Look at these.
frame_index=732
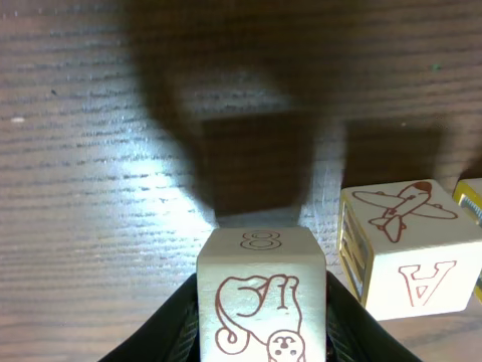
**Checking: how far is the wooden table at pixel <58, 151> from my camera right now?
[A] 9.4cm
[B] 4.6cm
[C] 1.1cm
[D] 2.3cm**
A

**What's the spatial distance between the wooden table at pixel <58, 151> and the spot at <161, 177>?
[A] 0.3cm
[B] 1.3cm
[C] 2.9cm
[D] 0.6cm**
C

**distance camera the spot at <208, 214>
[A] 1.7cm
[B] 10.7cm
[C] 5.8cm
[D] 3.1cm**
B

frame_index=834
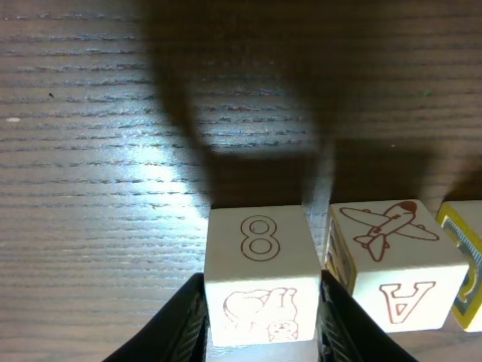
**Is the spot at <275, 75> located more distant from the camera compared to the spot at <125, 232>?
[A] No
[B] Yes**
A

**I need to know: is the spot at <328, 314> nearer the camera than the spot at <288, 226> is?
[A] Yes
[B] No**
A

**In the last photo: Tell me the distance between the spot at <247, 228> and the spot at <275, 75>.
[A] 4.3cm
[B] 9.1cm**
A

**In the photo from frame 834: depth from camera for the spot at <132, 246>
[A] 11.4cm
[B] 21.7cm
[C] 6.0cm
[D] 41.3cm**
A

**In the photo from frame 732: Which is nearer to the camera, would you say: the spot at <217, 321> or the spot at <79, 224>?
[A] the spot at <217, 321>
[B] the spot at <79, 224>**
A

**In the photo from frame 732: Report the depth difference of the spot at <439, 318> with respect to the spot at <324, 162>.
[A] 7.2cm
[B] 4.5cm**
B

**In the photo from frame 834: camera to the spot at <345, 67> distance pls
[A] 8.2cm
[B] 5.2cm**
A

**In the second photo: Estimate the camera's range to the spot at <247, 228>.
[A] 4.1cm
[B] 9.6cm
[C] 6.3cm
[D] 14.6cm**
B

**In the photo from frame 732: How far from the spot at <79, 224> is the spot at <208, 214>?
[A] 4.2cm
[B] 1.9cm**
A

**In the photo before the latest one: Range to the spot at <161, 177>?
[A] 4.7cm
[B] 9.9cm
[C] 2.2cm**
B

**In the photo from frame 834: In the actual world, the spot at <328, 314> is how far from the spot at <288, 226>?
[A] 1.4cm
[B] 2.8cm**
B

